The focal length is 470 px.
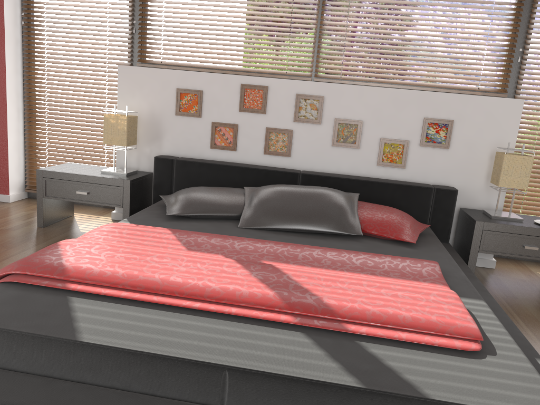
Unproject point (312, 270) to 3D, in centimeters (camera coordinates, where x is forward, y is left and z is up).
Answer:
(197, -18, -29)

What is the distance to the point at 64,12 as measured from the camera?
379 cm

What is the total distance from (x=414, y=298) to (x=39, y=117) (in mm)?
3512

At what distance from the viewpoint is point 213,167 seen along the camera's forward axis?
336cm

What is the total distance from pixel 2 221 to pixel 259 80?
2.15 meters

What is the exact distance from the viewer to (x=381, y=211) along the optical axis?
283cm

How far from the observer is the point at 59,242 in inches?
80.1

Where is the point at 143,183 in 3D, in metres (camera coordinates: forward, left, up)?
(3.44, 0.93, 0.14)

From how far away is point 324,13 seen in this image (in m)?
3.48

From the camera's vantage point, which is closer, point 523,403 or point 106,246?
point 523,403

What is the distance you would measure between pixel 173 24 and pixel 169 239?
2.18m

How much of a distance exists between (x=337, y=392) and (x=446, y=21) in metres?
2.99

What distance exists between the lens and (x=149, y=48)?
12.2ft

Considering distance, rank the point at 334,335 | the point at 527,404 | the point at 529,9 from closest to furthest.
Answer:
the point at 527,404, the point at 334,335, the point at 529,9

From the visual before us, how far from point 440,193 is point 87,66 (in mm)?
2929

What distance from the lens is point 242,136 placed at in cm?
348

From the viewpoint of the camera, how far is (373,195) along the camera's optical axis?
10.6 feet

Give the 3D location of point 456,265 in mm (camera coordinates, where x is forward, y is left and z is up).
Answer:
(2367, -944, -319)

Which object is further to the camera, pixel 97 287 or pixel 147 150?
pixel 147 150

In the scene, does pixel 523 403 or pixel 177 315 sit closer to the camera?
pixel 523 403

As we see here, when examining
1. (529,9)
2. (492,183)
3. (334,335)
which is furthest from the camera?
(529,9)

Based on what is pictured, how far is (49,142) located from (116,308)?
2.94 m

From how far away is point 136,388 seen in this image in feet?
4.41
